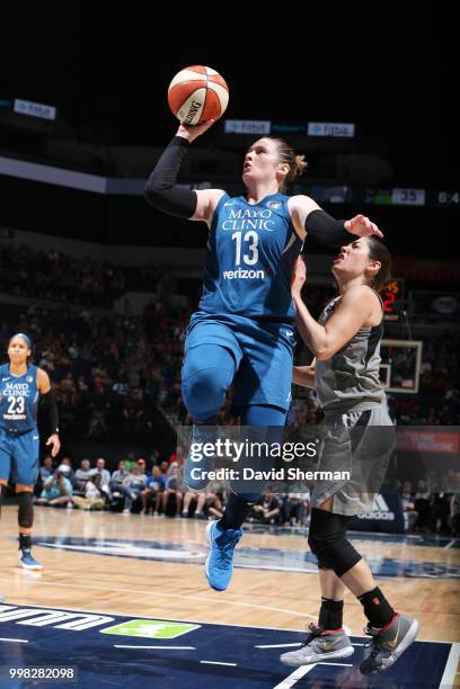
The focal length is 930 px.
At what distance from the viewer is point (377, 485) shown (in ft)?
16.7

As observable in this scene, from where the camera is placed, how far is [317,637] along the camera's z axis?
5.16 metres

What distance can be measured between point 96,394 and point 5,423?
1523 cm

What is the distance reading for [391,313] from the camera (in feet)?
52.2

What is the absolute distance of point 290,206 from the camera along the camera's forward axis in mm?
4781

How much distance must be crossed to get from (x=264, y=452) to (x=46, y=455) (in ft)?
56.9

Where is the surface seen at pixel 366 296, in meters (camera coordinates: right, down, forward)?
(0.73, -0.25, 4.92)

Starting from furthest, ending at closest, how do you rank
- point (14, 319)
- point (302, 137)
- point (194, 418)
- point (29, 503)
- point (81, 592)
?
point (302, 137), point (14, 319), point (29, 503), point (81, 592), point (194, 418)

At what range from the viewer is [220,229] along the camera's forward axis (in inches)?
190

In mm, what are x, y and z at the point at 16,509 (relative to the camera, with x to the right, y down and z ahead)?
(-4459, 3447, 19312)

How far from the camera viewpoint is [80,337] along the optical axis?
96.7ft

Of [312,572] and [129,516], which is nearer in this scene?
[312,572]

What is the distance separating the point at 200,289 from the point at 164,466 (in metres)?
15.4

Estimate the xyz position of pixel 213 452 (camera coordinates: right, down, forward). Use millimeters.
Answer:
(-84, 556, 4777)

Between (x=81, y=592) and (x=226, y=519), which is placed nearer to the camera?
(x=226, y=519)

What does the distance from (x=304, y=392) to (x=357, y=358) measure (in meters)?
19.2

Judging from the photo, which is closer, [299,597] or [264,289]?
[264,289]

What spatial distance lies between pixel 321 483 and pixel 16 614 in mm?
2653

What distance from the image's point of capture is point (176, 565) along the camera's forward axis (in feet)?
33.9

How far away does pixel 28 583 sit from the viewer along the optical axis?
7980mm

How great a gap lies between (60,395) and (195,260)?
1249 centimetres

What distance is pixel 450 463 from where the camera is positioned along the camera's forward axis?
57.2ft

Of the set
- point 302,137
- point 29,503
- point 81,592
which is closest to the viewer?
point 81,592
